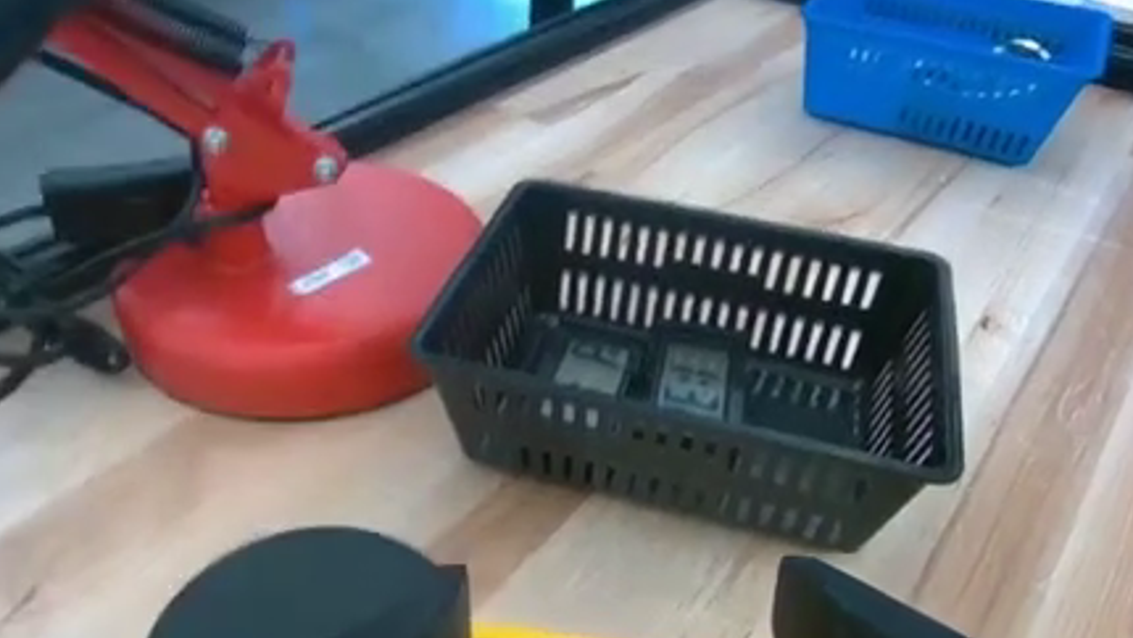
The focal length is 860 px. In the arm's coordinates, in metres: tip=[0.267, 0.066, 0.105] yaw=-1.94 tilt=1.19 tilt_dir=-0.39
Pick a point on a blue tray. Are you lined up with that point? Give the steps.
Blue tray: pixel (957, 59)
Going straight down, the gripper lands: below the image
Offset right in the image ≈ 0.204 m
Offset up in the image ≈ 0.395 m
Image right, in the arm's axes = (cos(yaw), sin(yaw)) = (cos(-1.94), sin(-1.94)) = (-0.361, -0.933)
Image up, in the arm's axes = (-sin(yaw), cos(yaw)) = (0.933, -0.361)
Move = offset right × image right + offset up × image up = 0.204 × (-0.361, -0.933) + 0.395 × (0.933, -0.361) = (0.295, -0.333) m
New position = tip + move = (0.267, 0.066) + (0.295, -0.333) = (0.562, -0.267) m
Length of the move = √(0.295² + (-0.333)²) = 0.445 m
Lined up (within 0.02 m)? 0.445 ≥ 0.02, so no
